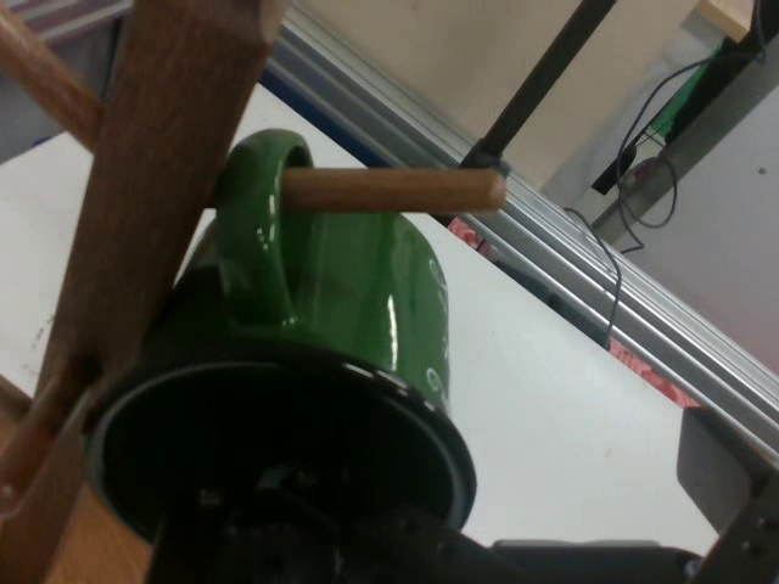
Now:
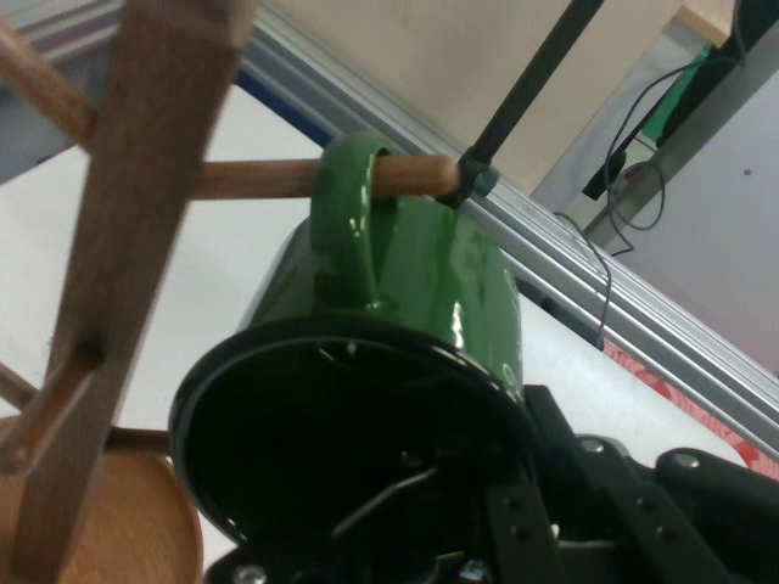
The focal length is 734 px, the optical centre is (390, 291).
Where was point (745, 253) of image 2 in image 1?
[756, 254]
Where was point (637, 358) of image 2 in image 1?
[644, 358]
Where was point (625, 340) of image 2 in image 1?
[632, 340]
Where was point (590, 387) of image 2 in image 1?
[599, 390]
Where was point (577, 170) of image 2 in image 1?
[588, 165]
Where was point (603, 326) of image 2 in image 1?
[611, 326]
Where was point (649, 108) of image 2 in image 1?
[663, 104]
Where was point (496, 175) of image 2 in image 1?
[506, 169]
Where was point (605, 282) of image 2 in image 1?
[615, 281]
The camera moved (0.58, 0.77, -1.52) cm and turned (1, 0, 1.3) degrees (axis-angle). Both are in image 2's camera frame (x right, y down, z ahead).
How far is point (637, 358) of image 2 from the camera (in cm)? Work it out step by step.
Same point in image 1: (644, 358)
Lens distortion: small
With the camera's turn undone = (644, 358) rotated by (-1, 0, -1.3) degrees = (646, 365)
Disparity in x = 646 - 637 = 9 px, too small to triangulate
Estimated depth: about 89.4 cm
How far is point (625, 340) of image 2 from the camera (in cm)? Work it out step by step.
Same point in image 1: (632, 340)
Lens distortion: small
With the camera's turn undone = (632, 340) rotated by (-1, 0, -1.3) degrees = (633, 347)
Disparity in x = 633 - 625 = 8 px, too small to triangulate
Estimated depth: about 88.7 cm
